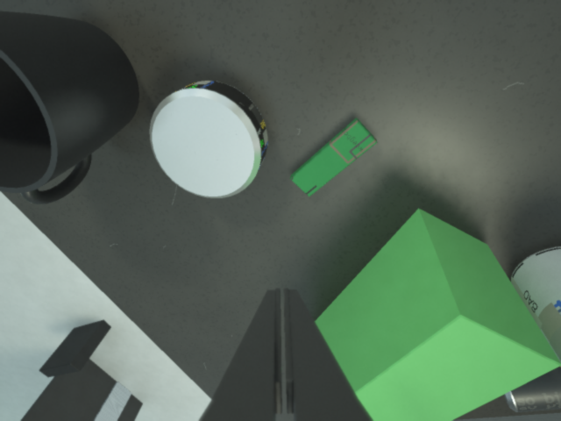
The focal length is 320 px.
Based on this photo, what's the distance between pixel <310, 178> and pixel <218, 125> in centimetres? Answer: 8.5 cm
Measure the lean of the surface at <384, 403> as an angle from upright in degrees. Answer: 90 degrees
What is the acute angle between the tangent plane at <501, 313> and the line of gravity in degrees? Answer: 0 degrees
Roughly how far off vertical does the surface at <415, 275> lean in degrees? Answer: 0 degrees
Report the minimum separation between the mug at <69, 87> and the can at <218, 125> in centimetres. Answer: 2.2 cm
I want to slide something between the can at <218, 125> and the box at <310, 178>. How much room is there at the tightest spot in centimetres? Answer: 2.6 cm
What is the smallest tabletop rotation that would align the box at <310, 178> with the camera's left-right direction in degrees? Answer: 47 degrees
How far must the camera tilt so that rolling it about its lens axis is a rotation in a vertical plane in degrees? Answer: 56 degrees
